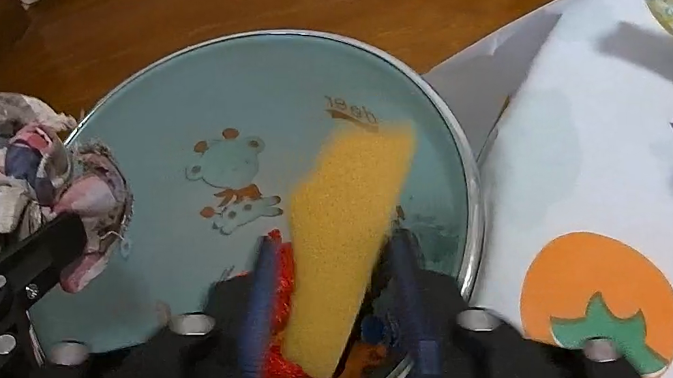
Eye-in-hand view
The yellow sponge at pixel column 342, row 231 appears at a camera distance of 10.8 centimeters.
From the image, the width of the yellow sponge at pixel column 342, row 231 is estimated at 2.5 centimeters.
